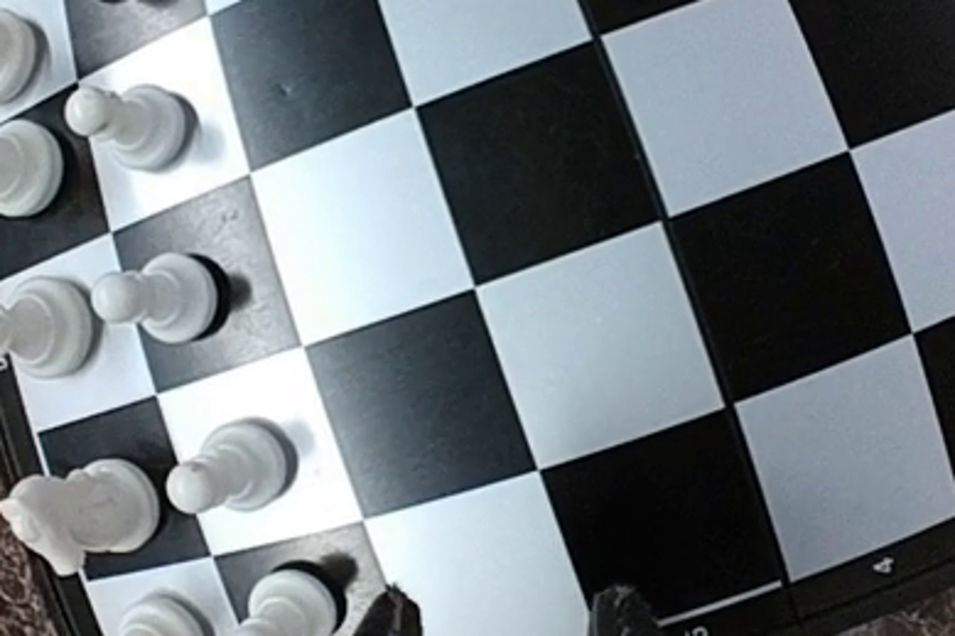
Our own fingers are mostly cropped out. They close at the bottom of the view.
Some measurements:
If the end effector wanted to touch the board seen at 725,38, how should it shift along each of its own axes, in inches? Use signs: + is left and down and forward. -1.4, -2.1, +2.7
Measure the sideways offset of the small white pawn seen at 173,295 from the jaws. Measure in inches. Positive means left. +2.2
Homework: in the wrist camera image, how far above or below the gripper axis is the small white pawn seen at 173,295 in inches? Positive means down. -0.6
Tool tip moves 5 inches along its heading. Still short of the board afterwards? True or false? false
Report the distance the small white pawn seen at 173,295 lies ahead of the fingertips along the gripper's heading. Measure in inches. 2.0
